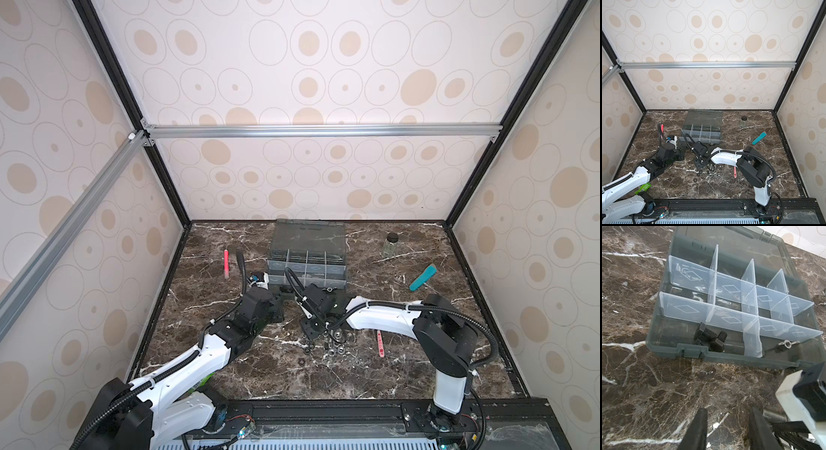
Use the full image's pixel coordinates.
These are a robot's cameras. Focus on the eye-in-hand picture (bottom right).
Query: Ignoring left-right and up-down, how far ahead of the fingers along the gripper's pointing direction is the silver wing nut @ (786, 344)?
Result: 18.3 cm
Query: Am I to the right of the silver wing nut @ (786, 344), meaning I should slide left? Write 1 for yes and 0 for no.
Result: 0
